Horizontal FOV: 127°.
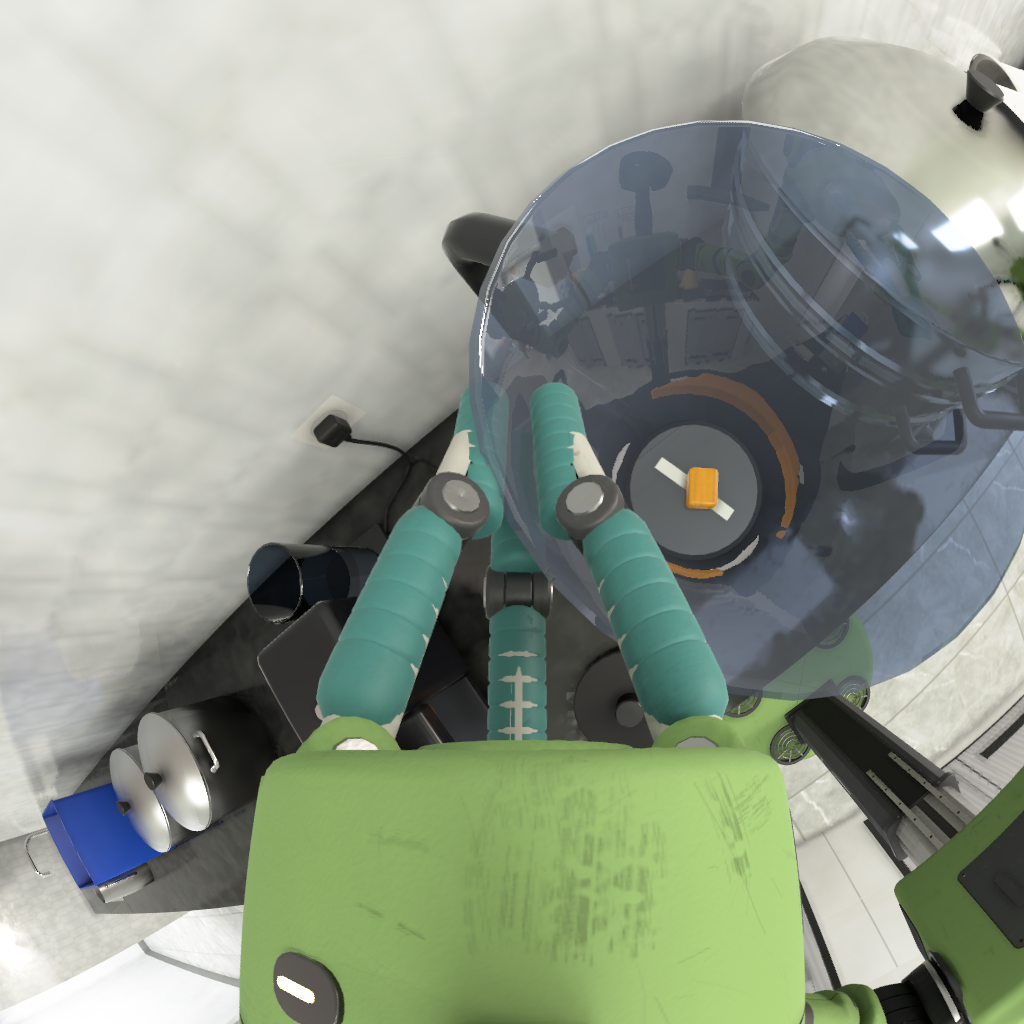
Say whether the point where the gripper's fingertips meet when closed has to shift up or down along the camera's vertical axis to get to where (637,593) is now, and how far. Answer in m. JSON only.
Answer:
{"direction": "down", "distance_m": 0.034}

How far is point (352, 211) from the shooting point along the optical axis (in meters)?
0.31

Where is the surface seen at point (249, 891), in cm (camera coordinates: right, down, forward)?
(-3.1, 4.5, 3.5)

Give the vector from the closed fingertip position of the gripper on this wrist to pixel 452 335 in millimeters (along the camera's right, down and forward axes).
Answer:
(-77, -201, 421)

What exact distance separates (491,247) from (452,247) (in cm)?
2.5

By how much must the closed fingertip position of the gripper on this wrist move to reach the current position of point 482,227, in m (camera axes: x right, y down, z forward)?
(-0.012, -0.077, 0.010)

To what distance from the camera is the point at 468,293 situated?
0.49 metres

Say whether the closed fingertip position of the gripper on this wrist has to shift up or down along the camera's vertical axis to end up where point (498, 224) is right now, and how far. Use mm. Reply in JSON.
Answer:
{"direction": "up", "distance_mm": 77}

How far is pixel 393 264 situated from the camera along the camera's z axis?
1.283 ft

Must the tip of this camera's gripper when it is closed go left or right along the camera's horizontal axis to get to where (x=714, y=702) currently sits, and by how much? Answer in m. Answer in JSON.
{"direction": "right", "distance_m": 0.027}

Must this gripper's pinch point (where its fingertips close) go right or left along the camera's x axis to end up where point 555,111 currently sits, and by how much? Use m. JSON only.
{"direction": "right", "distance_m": 0.038}

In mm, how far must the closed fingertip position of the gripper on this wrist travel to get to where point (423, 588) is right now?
65

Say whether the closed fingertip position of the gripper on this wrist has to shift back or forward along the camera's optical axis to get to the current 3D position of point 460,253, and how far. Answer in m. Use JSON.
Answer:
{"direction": "forward", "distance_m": 0.024}

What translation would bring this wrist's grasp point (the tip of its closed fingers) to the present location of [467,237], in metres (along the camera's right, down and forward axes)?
(-0.018, -0.076, 0.015)

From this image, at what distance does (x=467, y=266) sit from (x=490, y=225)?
0.03 metres

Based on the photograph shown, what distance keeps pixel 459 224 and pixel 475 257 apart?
0.01 m

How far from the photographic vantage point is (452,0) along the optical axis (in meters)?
0.17

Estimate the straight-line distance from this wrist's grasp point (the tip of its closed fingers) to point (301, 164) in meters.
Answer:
0.30

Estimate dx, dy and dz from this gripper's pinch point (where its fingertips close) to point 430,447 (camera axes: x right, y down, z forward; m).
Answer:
(-0.133, -0.083, 0.600)

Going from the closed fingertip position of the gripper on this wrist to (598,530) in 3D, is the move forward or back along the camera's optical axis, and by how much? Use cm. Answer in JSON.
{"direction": "back", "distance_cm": 4.3}
